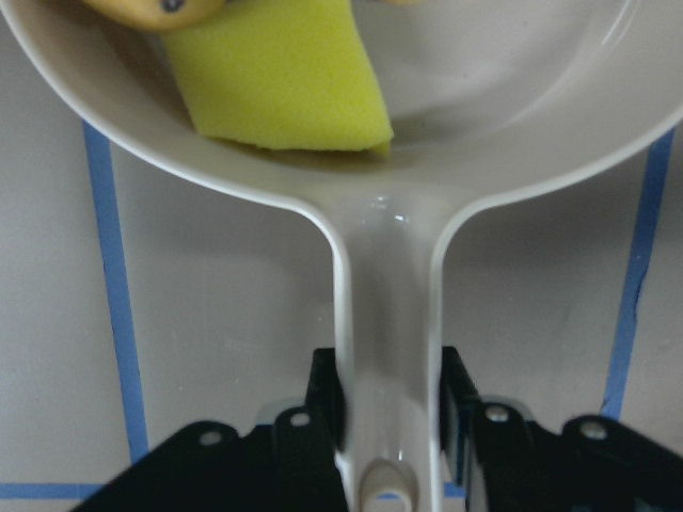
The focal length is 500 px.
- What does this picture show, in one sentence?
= A black gripper is at the handle of a white scoop-like container that holds a yellow sponge-like piece and a rounded yellowish object.
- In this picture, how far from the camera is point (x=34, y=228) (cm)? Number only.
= 21.8
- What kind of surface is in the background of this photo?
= It is a plain, pale grey surface marked with blue tape-like lines.
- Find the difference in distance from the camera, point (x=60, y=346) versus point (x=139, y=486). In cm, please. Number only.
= 14.5
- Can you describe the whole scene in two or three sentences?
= Two dark gripper fingers sit on either side of the handle of a glossy white container, seen from above. Inside the container are a bright yellow, soft-looking square piece and part of a rounded yellow-orange object with a dark spot. Below it is a pale grey surface marked with blue lines.
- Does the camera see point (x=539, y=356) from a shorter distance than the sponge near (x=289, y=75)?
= No
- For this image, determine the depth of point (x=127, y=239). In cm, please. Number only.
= 22.0
